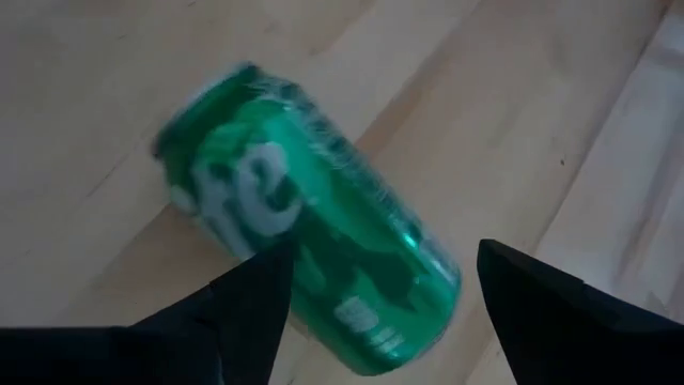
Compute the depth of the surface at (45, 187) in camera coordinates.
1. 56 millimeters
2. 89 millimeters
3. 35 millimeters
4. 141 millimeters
4.

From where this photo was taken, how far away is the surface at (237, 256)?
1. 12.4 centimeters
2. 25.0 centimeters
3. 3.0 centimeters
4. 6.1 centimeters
1.

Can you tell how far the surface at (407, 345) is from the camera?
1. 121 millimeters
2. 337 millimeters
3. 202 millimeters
1.

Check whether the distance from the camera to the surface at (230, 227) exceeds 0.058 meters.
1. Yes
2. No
1.

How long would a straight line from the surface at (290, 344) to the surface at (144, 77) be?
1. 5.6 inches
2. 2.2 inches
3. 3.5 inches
1.

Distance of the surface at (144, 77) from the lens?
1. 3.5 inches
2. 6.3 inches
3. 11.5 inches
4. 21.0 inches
2.

